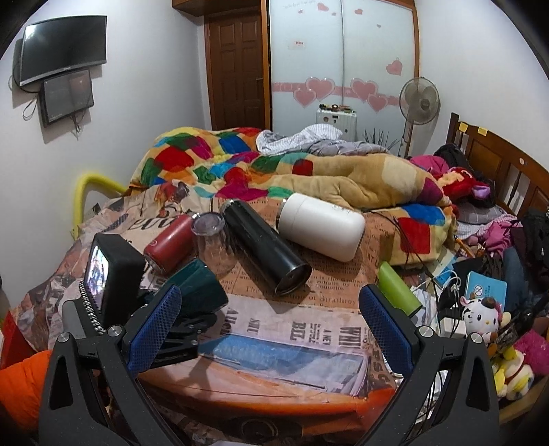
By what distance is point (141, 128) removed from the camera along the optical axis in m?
1.469

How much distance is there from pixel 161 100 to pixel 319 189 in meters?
1.917

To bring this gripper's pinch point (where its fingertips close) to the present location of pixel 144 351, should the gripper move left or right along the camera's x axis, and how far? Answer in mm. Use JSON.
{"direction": "left", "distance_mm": 54}

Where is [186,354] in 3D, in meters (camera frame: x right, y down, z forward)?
(-0.075, 0.118, 0.161)

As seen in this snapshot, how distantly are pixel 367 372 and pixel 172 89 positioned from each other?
2533 millimetres

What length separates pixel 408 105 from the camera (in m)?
1.160

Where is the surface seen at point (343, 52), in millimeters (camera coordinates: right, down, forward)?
(703, -1627, 1382)

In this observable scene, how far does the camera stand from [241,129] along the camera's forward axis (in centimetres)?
110.9

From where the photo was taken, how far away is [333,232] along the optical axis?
0.299 metres

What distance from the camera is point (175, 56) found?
1.597 metres

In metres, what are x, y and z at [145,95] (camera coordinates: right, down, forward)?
(-1.087, -1.169, 1.394)

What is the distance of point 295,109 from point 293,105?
54 millimetres

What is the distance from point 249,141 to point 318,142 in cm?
39.5

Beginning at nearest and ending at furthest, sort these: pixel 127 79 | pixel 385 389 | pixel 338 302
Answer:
pixel 385 389 → pixel 338 302 → pixel 127 79

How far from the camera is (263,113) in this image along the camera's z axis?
2.438 m

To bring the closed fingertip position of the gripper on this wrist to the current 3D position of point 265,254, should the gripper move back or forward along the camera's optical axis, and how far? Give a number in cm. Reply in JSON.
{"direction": "forward", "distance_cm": 16.1}

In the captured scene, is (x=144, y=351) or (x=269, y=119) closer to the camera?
(x=144, y=351)

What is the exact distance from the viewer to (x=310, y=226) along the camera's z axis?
12.44 inches

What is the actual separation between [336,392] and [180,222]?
13.81 inches

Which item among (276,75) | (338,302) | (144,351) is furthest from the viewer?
(276,75)

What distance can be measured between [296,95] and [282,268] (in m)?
2.020

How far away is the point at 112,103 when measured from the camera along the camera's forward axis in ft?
3.473

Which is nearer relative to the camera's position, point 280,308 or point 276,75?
point 280,308

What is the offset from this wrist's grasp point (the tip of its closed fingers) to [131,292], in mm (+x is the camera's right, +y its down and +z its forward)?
(-104, 13, 1)

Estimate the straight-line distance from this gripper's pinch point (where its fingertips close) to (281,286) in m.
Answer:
0.150

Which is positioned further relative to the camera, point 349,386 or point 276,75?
point 276,75

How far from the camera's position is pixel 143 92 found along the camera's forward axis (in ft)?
4.411
